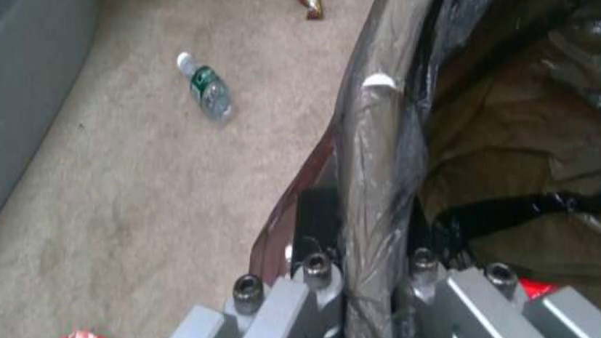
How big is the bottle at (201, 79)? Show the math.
Actual span ≈ 16.2 cm
Opposite edges: (181, 53), (228, 116)
Apparent span = √((228 − 181)² + (116 − 53)²) = 79 px
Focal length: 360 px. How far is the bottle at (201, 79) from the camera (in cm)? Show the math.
Distance = focal length × actual span ÷ apparent span = 360 × 16.2 ÷ 79 = 73.8 cm
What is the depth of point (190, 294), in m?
0.533
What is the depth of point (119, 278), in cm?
54.9
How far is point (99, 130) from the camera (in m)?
0.699
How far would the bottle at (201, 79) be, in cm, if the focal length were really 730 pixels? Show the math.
Distance = focal length × actual span ÷ apparent span = 730 × 16.2 ÷ 79 = 149.7 cm
